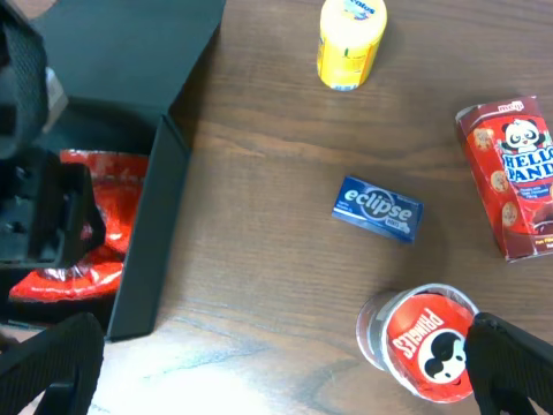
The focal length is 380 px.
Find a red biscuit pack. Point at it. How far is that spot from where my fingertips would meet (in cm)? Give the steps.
Where the fingertips would meet: at (281, 343), depth ≈ 9.5 cm
Red biscuit pack: at (524, 188), depth ≈ 32.0 cm
Forward = object depth - fingertip depth = 32.0 - 9.5 = 22.5 cm
Right of the fingertips ≈ 21.0 cm
Down from the fingertips ≈ -5.0 cm
Distance = sqrt(forward^2 + right^2 + down^2) = sqrt(22.5^2 + 21.0^2 + (-5.0)^2) = 31.2 cm
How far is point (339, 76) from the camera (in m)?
0.373
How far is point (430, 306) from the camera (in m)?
0.261
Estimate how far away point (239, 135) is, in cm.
38.8
